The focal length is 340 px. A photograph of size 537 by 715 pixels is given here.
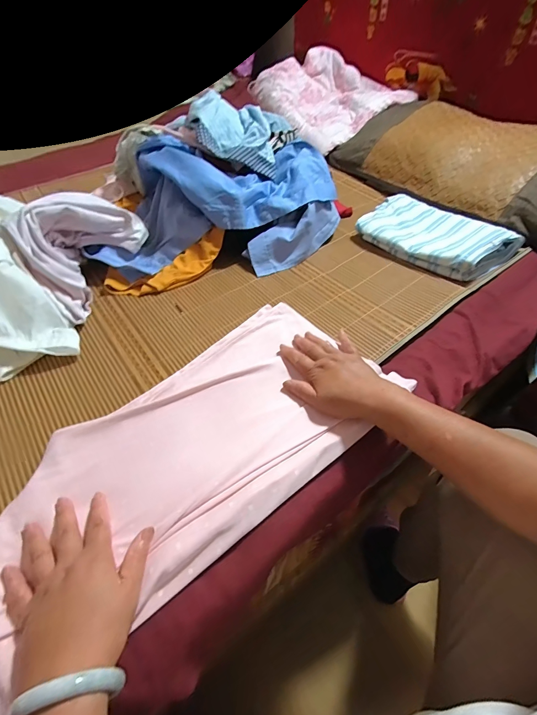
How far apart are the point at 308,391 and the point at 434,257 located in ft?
1.241

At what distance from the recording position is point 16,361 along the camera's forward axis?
515 mm

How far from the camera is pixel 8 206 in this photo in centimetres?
64.4

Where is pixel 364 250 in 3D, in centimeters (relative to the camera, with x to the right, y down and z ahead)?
(20.0, -22.0, 69.8)

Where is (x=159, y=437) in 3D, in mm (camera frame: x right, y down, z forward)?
(-136, 101, 425)

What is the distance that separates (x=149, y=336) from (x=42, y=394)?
172 mm

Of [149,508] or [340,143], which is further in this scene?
[340,143]

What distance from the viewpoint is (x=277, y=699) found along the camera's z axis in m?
0.575

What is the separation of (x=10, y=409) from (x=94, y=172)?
2.409 feet

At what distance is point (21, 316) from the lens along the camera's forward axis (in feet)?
1.689

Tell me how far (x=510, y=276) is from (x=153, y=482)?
0.682m

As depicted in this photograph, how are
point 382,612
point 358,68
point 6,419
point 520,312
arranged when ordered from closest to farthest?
point 6,419 < point 520,312 < point 382,612 < point 358,68

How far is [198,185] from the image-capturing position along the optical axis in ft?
2.048

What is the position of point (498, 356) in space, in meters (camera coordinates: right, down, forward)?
(0.368, -0.001, 0.524)

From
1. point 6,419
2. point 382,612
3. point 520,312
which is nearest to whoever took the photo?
point 6,419

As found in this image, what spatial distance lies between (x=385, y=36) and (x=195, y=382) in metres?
1.228

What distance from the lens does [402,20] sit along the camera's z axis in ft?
3.197

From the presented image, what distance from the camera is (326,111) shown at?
1.044 m

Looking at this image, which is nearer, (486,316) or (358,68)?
(486,316)

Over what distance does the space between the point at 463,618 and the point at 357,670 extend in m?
0.388

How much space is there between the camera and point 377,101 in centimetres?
98.0

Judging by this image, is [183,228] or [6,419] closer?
[6,419]

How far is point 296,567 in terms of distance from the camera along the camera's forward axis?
1.545ft
